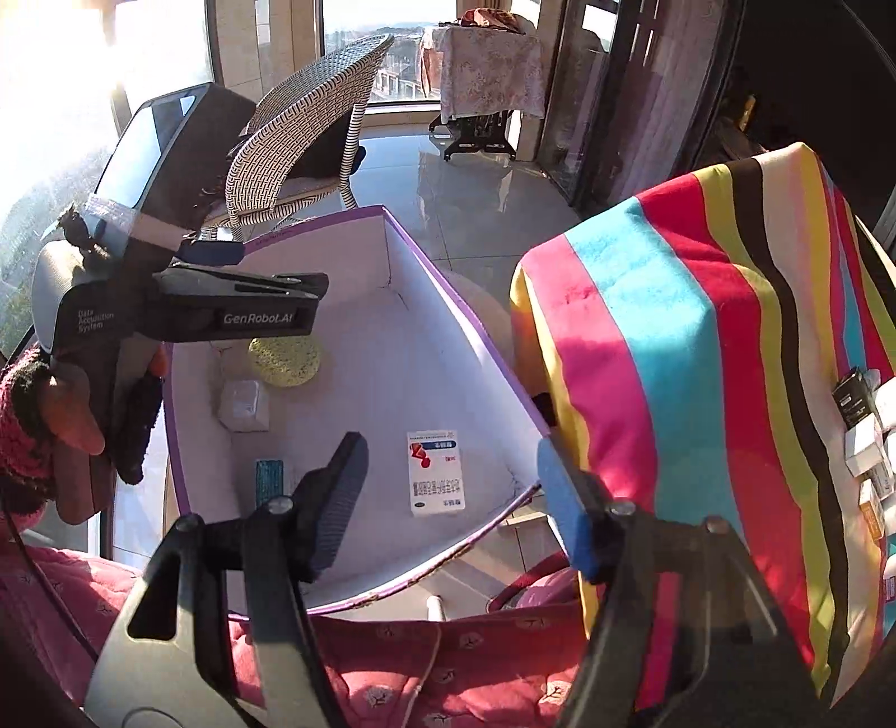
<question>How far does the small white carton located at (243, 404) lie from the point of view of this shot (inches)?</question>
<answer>11.4 in from the camera.</answer>
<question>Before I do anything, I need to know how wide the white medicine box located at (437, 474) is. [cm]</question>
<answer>My estimate is 4.2 cm.</answer>
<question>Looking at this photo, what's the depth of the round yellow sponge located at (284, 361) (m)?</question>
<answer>It's about 0.327 m away.</answer>
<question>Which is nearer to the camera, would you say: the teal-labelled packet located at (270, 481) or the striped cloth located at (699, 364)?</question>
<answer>Looks like the striped cloth.</answer>
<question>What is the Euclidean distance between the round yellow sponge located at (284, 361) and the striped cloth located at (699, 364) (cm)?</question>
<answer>About 35.4 cm apart.</answer>
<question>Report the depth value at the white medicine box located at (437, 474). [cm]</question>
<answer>The white medicine box located at (437, 474) sits about 26.0 cm away.</answer>
